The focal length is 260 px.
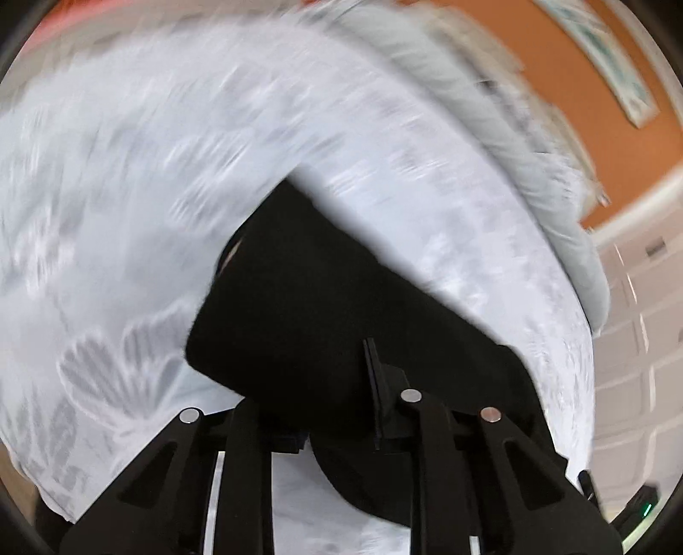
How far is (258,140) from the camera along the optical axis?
23.5cm

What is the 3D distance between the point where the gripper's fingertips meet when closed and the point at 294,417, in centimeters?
5.0

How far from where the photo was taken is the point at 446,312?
0.815 ft

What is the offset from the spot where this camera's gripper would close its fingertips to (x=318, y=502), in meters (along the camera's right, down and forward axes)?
(-0.015, 0.120, 0.000)

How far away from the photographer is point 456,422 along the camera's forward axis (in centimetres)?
6.9

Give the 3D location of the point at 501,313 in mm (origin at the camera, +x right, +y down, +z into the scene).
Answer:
(235, 52, 328)

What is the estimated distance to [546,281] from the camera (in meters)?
0.520

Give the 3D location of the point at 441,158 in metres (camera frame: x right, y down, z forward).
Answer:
(0.197, -0.231, 0.445)

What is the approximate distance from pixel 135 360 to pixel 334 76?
0.535 metres

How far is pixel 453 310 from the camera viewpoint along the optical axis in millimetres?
270

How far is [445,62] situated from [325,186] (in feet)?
2.707

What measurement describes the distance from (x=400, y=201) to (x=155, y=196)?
263 mm

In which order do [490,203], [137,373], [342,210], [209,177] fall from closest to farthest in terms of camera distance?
[137,373], [209,177], [342,210], [490,203]

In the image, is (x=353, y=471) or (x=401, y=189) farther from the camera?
(x=401, y=189)

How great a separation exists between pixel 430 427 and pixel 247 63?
1.565 feet

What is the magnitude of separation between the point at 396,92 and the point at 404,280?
0.550m

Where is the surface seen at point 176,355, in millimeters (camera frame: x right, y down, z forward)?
(-100, 48, 134)

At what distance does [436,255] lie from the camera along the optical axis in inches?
11.67

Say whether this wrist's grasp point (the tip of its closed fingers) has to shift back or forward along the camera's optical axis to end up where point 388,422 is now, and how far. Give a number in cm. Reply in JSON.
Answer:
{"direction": "back", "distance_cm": 5.8}

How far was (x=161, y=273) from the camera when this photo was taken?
0.147 metres

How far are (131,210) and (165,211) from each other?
0.030m

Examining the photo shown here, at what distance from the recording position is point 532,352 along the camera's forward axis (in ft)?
1.124

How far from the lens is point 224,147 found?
0.694 feet

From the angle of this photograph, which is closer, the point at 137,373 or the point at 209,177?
the point at 137,373

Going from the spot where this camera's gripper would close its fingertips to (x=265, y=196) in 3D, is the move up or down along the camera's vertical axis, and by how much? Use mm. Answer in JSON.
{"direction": "up", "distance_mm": 105}

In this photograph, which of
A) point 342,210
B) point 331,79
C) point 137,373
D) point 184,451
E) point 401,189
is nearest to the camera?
point 184,451

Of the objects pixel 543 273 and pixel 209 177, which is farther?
pixel 543 273
